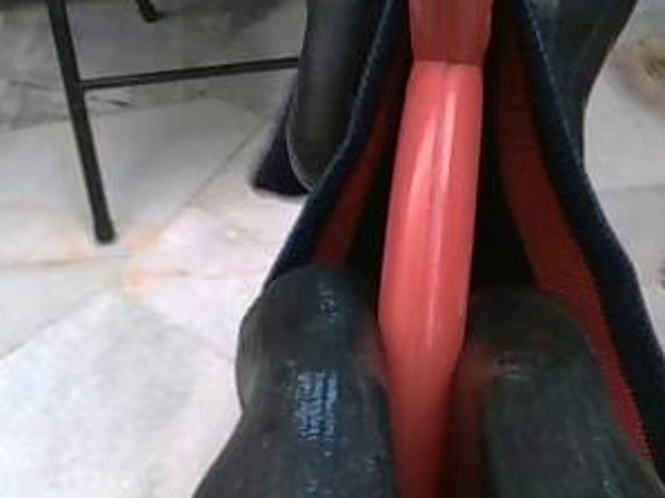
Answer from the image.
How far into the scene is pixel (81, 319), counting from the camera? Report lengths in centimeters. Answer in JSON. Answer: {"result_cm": 95.9}
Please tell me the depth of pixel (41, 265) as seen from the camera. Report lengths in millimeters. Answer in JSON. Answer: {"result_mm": 1009}
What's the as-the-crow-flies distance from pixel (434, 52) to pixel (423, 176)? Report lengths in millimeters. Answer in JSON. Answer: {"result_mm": 14}
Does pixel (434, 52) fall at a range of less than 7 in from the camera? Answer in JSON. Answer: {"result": true}
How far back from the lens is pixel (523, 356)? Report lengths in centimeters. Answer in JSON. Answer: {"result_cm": 8.2}
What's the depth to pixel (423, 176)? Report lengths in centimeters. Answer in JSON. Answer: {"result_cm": 9.1}
